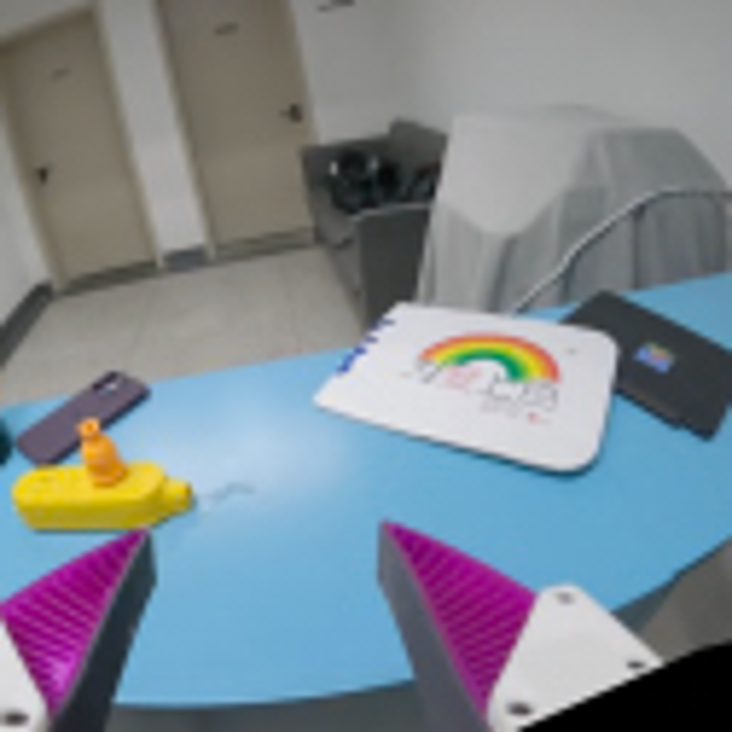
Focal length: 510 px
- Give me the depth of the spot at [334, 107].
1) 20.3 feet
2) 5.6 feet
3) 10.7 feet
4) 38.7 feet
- 3
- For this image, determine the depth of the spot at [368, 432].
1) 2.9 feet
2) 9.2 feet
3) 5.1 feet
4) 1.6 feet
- 4
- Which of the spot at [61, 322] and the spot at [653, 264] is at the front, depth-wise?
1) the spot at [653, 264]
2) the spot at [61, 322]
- 1
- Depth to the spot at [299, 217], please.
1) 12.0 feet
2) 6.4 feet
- 1
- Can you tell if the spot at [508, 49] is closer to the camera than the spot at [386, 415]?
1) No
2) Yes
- 1
